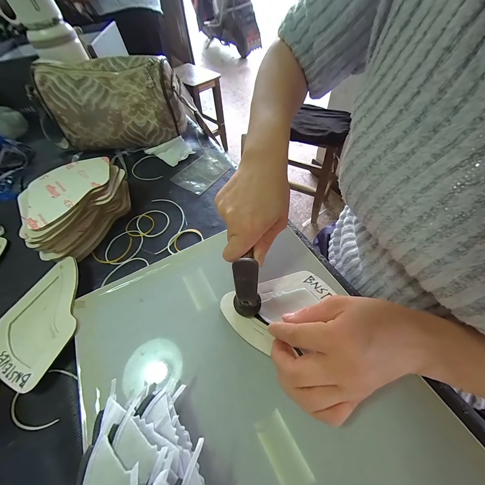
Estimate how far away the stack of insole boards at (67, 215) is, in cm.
34.3
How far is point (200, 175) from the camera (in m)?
0.420
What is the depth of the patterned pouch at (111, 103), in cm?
42.6
